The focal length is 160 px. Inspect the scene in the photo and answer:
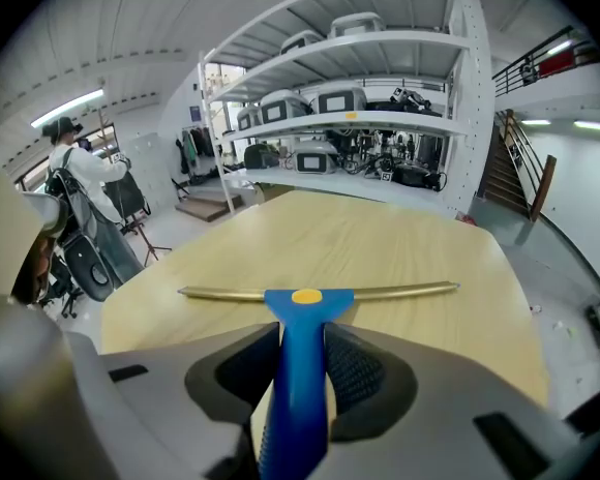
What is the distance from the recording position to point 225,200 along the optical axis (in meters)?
2.427

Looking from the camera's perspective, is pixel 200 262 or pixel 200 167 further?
pixel 200 167

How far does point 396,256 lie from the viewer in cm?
20.3

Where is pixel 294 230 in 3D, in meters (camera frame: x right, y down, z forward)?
(-0.011, -0.019, 0.295)

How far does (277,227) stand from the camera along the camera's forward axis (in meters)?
0.311

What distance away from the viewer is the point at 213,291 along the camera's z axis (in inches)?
6.94

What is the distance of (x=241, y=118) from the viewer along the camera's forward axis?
1271 mm

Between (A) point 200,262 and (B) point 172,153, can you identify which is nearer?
(A) point 200,262

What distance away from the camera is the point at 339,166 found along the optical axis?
121.0 centimetres

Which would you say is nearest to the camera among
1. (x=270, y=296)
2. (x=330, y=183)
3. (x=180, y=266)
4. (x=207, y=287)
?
(x=270, y=296)

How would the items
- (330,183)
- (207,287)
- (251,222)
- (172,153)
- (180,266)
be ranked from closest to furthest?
(207,287) < (180,266) < (251,222) < (330,183) < (172,153)

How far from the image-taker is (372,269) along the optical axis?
18.8 centimetres

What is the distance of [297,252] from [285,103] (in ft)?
3.812

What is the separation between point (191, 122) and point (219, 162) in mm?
3655

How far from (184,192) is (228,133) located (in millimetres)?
3478

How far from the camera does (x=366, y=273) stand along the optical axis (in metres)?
0.184

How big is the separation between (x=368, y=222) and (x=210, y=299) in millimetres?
294

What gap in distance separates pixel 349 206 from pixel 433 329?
0.311 meters

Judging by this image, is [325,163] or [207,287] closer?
[207,287]

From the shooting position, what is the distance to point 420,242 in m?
0.223

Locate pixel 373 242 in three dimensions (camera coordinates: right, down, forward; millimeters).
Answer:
(119, 4, 236)

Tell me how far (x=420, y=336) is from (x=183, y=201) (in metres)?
4.424

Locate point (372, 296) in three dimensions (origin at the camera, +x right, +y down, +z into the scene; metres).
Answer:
(0.077, 0.059, 0.149)
